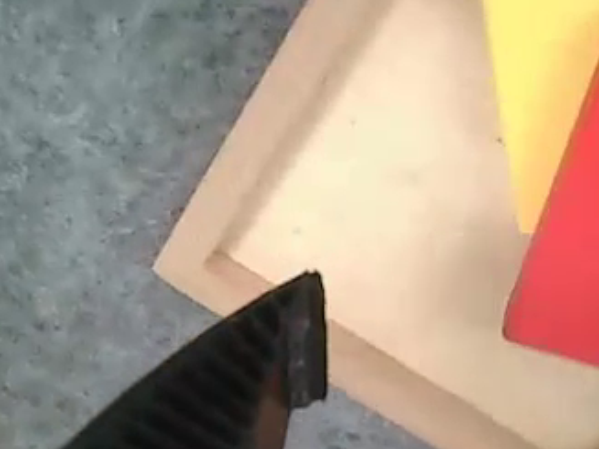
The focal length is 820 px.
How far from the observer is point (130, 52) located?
6.85 inches

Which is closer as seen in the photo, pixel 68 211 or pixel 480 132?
pixel 480 132

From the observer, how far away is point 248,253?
0.19 meters

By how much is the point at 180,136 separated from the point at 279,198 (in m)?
0.03

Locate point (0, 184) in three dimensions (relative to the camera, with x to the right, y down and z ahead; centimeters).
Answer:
(-6.9, -1.0, 20.3)

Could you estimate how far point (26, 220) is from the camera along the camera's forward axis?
0.678 ft

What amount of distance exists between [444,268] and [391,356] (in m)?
0.03

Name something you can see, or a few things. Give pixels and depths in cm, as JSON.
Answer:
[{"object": "yellow triangle", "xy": [552, 44], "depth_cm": 13.7}, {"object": "square wooden tray", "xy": [326, 33], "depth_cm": 15.0}]

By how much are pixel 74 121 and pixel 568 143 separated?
107 mm

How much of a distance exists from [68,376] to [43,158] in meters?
0.07

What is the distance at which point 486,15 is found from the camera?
13.8cm

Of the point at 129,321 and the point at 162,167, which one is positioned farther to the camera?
the point at 129,321

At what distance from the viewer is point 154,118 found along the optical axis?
0.18 metres

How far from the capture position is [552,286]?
156 millimetres

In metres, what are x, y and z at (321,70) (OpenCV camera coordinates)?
(0.004, -0.029, 0.155)

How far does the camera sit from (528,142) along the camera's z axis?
0.15 m

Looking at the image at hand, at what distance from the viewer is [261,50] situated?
0.17 m

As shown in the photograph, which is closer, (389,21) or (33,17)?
(389,21)
